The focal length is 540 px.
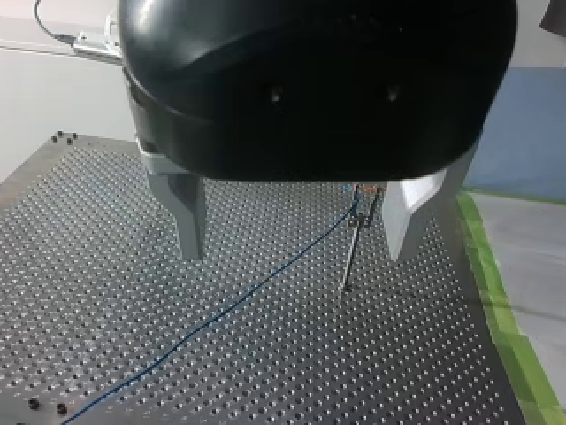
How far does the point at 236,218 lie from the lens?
90.6cm

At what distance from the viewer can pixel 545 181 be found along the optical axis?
120.4 cm

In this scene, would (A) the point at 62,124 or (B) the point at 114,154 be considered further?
(A) the point at 62,124

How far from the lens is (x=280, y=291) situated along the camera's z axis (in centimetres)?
75.6

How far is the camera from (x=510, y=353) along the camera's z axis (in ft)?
2.317

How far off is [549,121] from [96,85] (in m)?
1.198

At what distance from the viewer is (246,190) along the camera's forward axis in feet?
3.269

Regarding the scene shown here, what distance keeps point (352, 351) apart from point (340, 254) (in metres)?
0.211

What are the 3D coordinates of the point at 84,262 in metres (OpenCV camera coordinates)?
(-0.284, 0.072, 0.755)

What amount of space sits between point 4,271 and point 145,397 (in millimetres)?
298

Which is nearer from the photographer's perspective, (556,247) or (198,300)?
(198,300)

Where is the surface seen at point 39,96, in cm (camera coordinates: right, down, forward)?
(-71.6, -34.1, 156.7)

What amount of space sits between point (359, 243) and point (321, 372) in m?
0.300

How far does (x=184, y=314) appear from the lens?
2.264 ft

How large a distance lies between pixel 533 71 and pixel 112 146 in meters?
1.093

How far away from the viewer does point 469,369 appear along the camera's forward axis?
2.203 feet

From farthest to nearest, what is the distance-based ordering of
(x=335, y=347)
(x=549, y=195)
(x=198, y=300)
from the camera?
1. (x=549, y=195)
2. (x=198, y=300)
3. (x=335, y=347)

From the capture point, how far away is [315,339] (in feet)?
2.238

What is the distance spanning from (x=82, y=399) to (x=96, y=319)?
0.123 m

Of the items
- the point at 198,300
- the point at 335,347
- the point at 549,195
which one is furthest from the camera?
the point at 549,195

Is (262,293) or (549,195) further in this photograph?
(549,195)

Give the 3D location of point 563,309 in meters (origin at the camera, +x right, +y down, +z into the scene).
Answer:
(0.413, 0.143, 0.814)

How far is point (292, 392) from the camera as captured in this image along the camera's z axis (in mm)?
603
